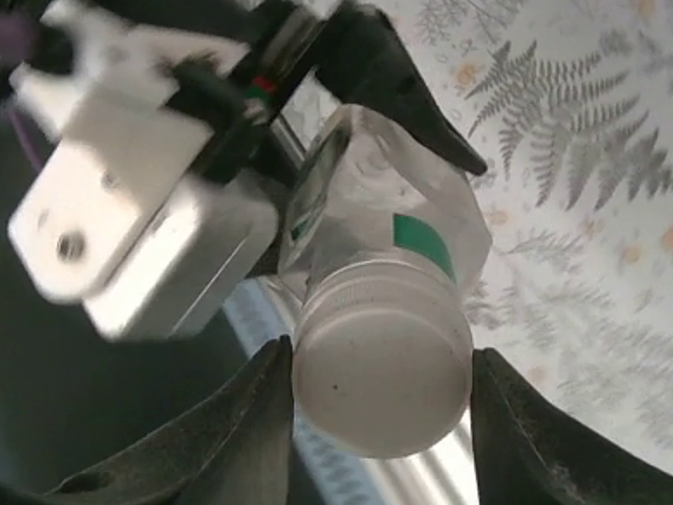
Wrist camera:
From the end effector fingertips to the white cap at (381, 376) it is 10 millimeters.
